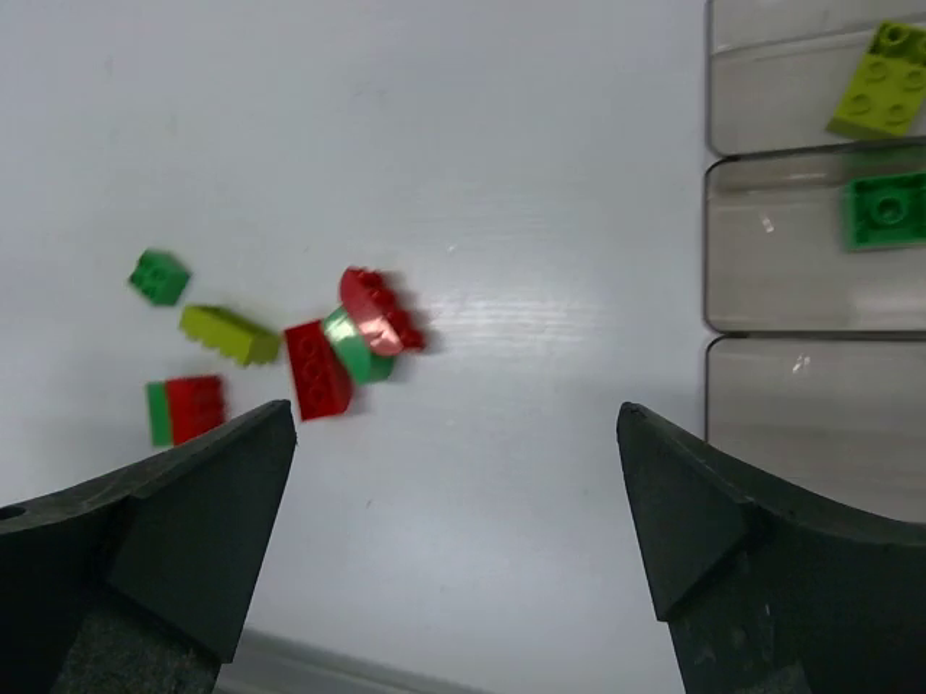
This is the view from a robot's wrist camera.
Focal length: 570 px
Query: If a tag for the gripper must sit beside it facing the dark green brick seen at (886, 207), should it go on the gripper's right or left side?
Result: Right
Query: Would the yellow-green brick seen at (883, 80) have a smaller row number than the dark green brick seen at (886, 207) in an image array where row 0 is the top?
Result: Yes
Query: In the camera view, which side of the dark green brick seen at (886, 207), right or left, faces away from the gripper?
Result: Right
